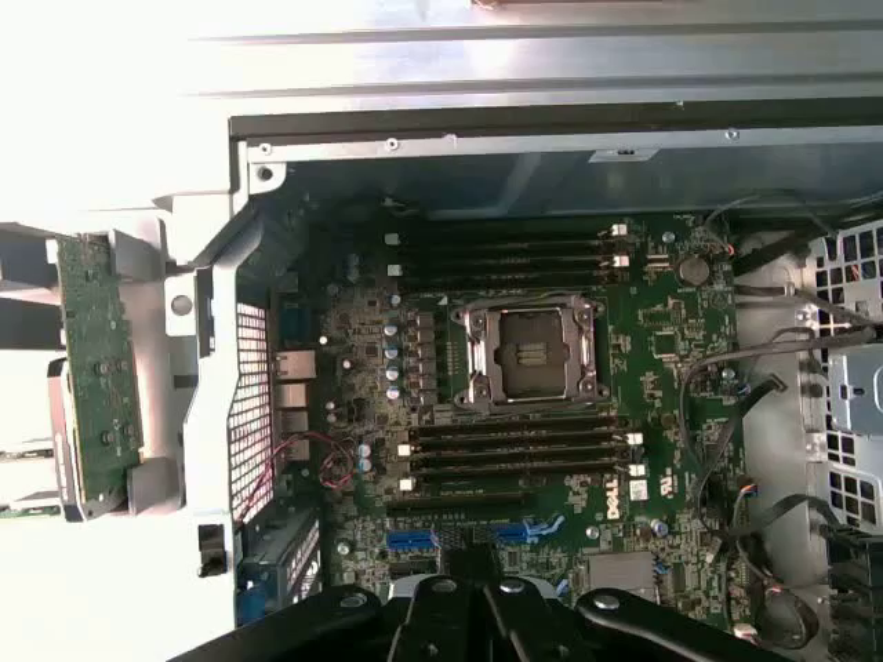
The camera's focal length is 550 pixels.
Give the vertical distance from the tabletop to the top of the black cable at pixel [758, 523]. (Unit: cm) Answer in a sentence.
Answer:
Its top is 3.6 cm up.
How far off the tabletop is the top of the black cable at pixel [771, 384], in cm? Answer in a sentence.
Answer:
It reaches 3.9 cm.
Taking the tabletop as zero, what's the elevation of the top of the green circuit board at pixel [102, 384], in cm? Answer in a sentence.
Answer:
Its top is 8.1 cm up.
